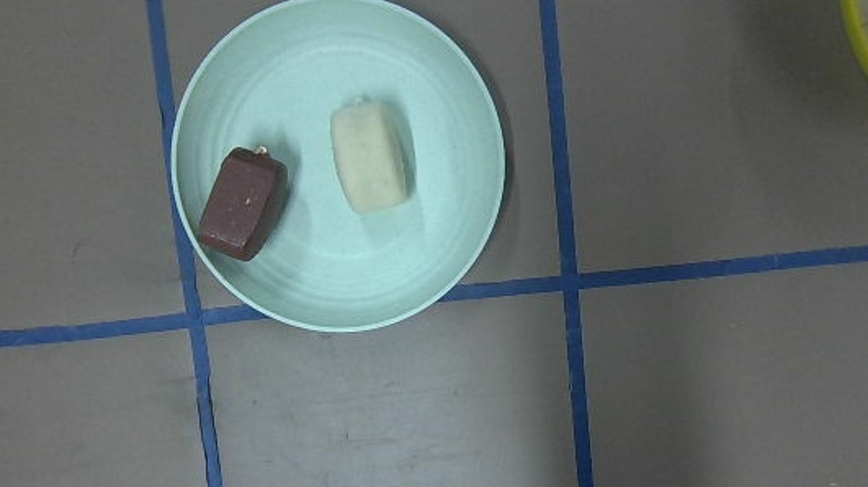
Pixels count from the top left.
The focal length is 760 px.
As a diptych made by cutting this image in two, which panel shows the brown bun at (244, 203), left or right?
Left
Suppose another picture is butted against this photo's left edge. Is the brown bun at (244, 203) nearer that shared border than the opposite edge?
Yes
